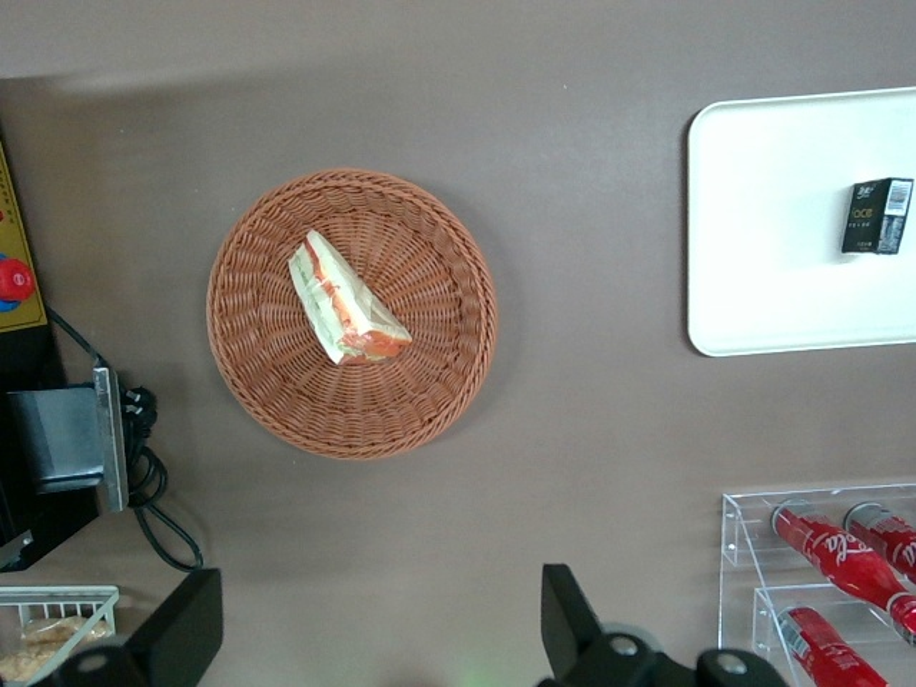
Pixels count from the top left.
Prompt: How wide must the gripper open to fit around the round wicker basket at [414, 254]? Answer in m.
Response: The round wicker basket at [414, 254]: about 0.290 m.

